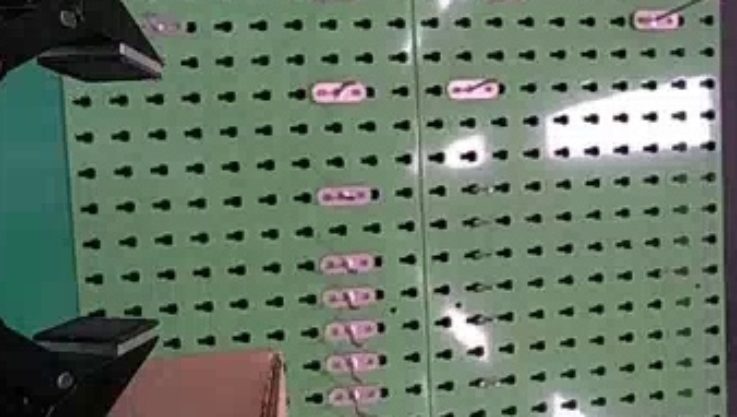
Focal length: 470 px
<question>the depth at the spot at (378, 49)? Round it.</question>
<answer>80 cm</answer>
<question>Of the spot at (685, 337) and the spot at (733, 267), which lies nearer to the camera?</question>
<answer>the spot at (685, 337)</answer>
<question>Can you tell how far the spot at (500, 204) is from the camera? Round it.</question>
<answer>85 cm</answer>
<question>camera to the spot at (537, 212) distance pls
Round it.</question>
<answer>86 cm</answer>
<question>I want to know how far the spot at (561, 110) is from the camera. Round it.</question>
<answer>85 cm</answer>
